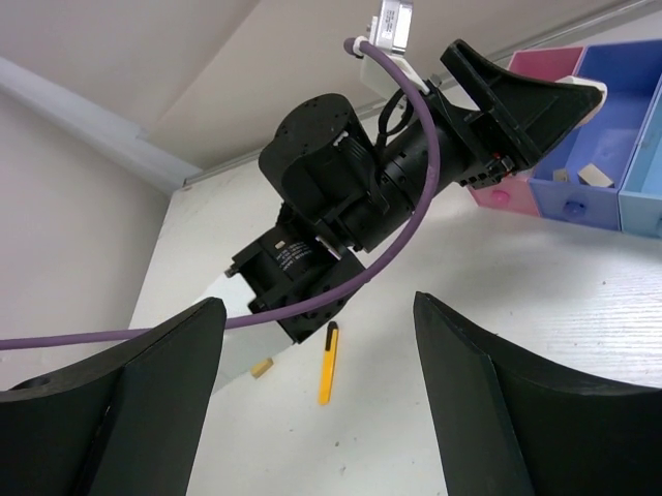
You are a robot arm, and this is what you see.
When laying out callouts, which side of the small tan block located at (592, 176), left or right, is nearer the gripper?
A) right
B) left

B

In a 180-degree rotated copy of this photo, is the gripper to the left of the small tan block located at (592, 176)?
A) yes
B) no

B

